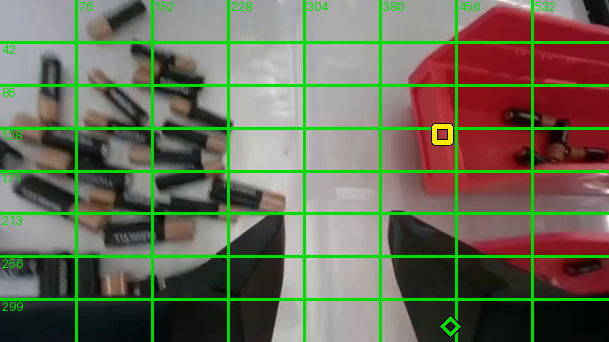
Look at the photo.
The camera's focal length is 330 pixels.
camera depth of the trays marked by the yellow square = 225 mm
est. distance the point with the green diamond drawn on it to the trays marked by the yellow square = 177 mm
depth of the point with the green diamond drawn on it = 70 mm
